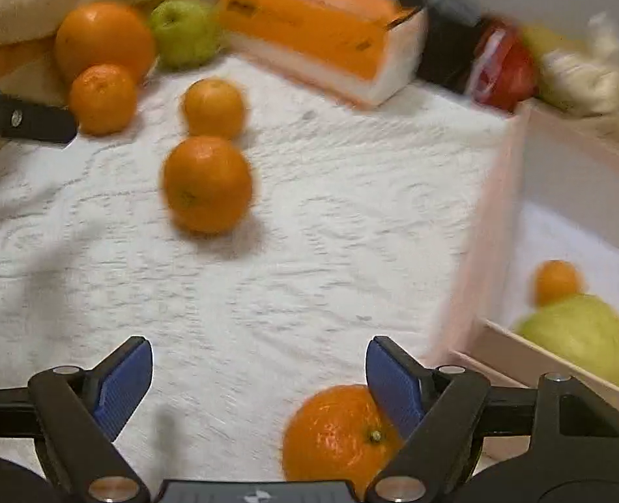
The spot at pixel x=137, y=185 and the spot at pixel x=357, y=33 differ in depth, and the closer of them is the spot at pixel x=137, y=185.
Between the spot at pixel x=152, y=71 and the spot at pixel x=509, y=186, the one more in the foreground is the spot at pixel x=509, y=186.
Seen from the camera, the spot at pixel x=225, y=470 lies at a depth of 161 mm.
Along the camera's viewing axis, the spot at pixel x=480, y=330 is 150 mm out.
The direct distance between the spot at pixel x=480, y=330 and the spot at pixel x=137, y=185 works out to 193 mm.
The straight-line distance between the spot at pixel x=509, y=186 and the spot at pixel x=357, y=33 is 177 mm.
